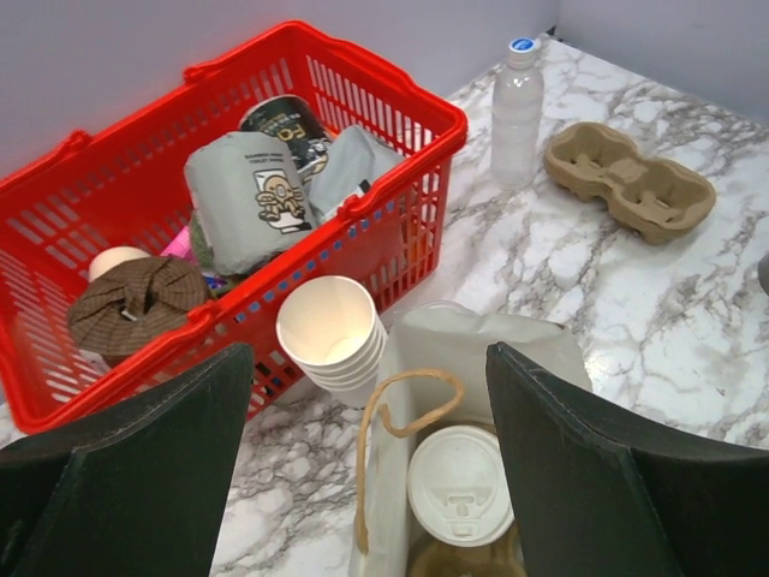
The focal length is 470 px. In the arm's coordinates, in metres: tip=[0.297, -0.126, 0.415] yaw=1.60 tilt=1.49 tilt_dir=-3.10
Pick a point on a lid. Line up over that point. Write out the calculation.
Lid: at (458, 483)
Going straight down, the gripper lands at: (433, 512)
Offset right in the image: about 0.022 m
Offset up in the image: about 0.019 m
Image right, in the arm's axes = (cos(yaw), sin(yaw)) = (cos(1.60), sin(1.60)) = (-0.029, 1.000)
Image up, in the arm's axes = (-sin(yaw), cos(yaw)) = (-1.000, -0.029)
Move = offset right * image right + offset up * image up = 0.022 * (-0.029, 1.000) + 0.019 * (-1.000, -0.029) = (-0.020, 0.021) m
New position = tip + move = (0.297, -0.126) + (-0.020, 0.021) = (0.277, -0.105) m
Distance to move = sqrt((-0.020)^2 + 0.021^2) = 0.029 m
Lined up already (within 0.02 m)? 0.029 >= 0.02, so no
